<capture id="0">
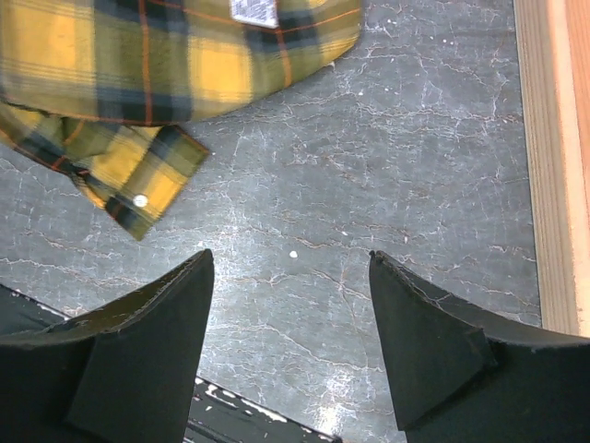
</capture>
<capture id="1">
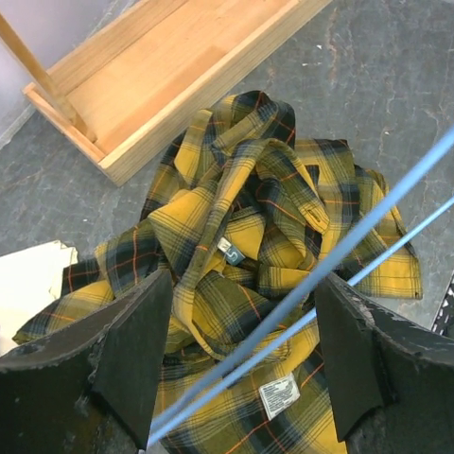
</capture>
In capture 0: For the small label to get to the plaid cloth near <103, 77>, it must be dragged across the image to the left.
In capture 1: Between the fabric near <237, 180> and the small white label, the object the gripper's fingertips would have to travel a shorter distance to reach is the fabric.
